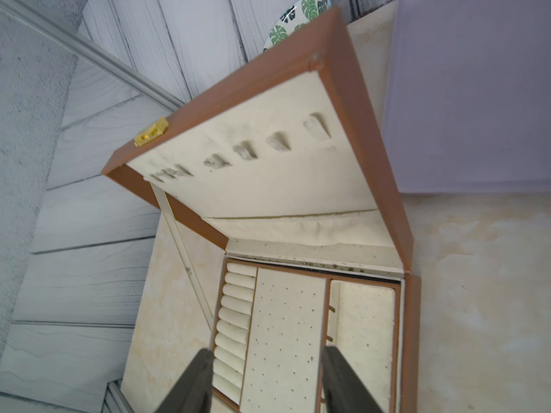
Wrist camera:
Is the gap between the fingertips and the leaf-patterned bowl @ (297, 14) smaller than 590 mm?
Yes

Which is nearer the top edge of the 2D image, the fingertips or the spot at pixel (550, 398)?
The fingertips

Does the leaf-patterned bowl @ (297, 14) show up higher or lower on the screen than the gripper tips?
Higher

